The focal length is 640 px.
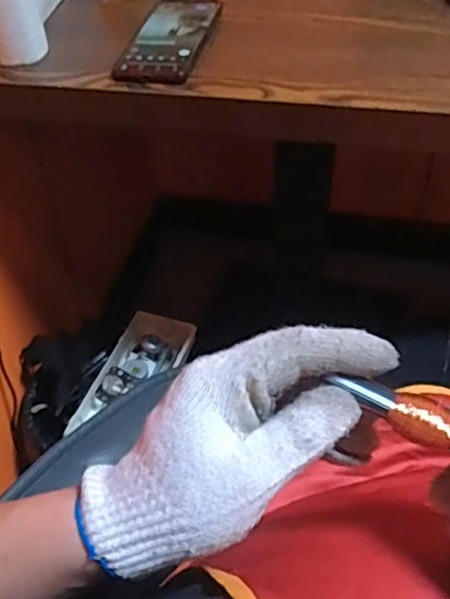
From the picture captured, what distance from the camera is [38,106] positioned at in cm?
85.4

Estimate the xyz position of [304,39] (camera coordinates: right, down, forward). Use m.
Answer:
(0.076, -0.252, 0.644)

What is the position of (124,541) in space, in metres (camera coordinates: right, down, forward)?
(-0.048, 0.114, 0.293)

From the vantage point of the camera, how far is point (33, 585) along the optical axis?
309 millimetres

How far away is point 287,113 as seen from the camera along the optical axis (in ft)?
3.07

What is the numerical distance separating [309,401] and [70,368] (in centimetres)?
69.3

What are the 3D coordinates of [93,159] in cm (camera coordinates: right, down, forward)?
(-20.5, -21.6, 99.3)

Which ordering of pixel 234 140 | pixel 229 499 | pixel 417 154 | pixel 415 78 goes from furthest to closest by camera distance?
pixel 417 154 → pixel 234 140 → pixel 415 78 → pixel 229 499

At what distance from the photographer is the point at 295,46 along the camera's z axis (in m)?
0.63

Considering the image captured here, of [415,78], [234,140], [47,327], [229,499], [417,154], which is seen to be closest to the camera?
[229,499]

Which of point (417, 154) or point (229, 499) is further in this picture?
point (417, 154)

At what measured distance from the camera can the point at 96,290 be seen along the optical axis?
1164mm

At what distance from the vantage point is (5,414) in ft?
3.06

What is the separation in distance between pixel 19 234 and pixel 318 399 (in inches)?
30.92

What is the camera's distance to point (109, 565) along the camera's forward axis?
29.6 centimetres

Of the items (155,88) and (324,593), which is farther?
(155,88)

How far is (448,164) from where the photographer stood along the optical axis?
49.84 inches

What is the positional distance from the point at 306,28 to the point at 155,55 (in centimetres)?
15.8

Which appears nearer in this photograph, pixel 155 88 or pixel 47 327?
pixel 155 88

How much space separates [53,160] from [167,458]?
0.74 meters

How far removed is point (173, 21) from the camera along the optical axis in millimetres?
655

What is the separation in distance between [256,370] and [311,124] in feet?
2.35

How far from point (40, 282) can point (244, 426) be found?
0.84 metres
